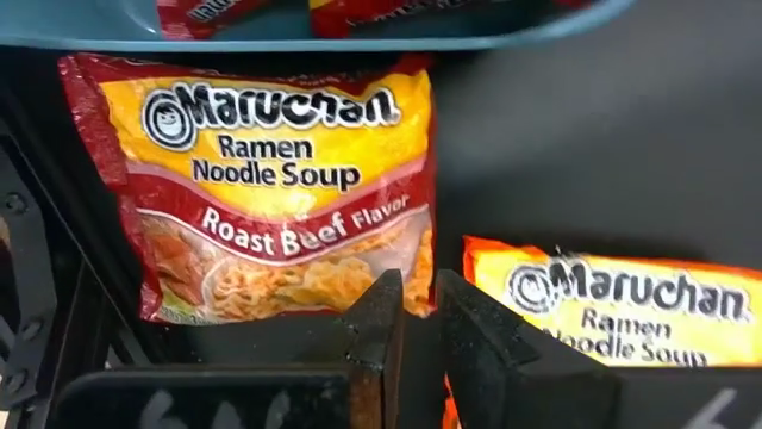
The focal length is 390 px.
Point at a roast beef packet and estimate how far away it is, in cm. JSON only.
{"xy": [274, 190], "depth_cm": 15.2}
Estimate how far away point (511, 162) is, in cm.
18.0
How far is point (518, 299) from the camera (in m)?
0.16
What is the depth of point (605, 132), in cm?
17.5
